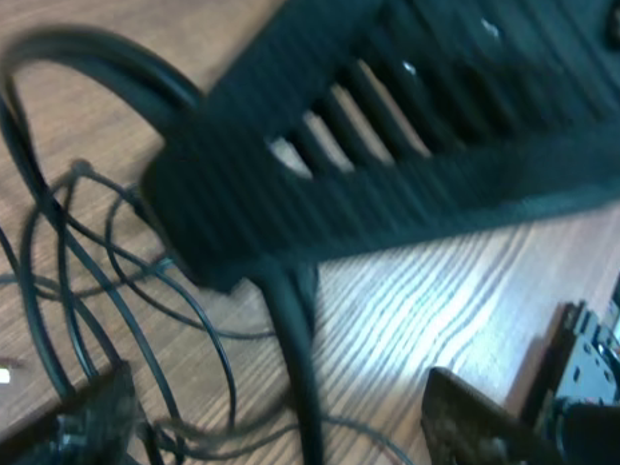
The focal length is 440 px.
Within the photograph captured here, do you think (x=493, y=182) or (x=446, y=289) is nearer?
(x=493, y=182)

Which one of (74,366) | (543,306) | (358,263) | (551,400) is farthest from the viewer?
(543,306)

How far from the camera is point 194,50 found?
323 millimetres

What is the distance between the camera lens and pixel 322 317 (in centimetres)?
31.8

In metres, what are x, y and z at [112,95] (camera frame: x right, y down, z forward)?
(-0.132, -0.092, 0.281)

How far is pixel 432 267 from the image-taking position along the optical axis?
15.36 inches

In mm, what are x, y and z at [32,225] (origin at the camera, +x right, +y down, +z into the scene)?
(-158, -4, 237)

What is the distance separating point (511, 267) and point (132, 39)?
1.310ft

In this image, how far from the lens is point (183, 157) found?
49 millimetres

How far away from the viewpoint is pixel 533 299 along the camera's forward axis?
45.3 cm

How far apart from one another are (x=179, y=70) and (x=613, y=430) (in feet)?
1.40

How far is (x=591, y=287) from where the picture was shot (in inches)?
20.21

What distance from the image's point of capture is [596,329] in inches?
18.29

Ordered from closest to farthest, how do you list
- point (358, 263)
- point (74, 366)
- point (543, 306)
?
point (74, 366) < point (358, 263) < point (543, 306)

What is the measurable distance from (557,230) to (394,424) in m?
0.32

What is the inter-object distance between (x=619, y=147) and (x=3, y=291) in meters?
0.27

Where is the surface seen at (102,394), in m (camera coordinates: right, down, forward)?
(-0.037, 0.029, 0.075)

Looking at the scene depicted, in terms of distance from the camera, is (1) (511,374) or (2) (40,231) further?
(1) (511,374)

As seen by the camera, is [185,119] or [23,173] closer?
[185,119]

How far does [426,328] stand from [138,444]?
0.24 metres

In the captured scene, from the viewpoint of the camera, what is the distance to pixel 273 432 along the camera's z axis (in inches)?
10.95

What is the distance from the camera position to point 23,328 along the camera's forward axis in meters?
0.22
